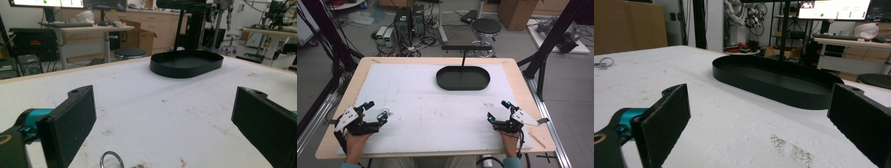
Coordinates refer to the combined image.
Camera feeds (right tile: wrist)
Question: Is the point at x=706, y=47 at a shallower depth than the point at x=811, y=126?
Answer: No

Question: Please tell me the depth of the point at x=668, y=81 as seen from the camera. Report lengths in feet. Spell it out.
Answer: One foot

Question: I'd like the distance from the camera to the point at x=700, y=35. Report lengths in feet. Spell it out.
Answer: Five feet

